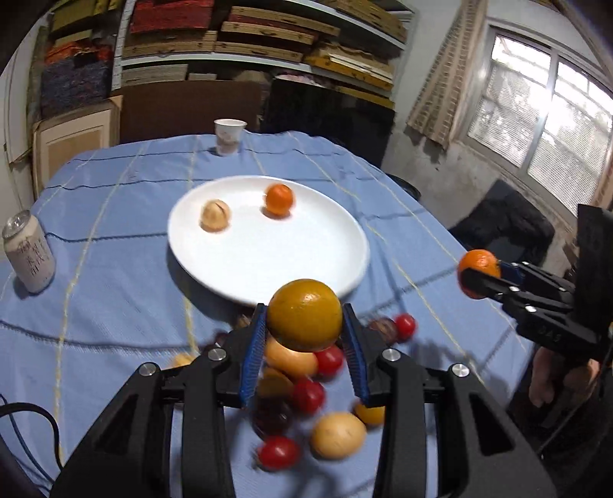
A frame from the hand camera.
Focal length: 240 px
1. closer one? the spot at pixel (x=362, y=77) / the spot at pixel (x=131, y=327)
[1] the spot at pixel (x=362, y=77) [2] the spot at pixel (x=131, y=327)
[2] the spot at pixel (x=131, y=327)
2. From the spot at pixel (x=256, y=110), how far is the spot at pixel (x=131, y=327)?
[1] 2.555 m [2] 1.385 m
[2] 1.385 m
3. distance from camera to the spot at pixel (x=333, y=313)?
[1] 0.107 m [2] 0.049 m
[1] 0.107 m
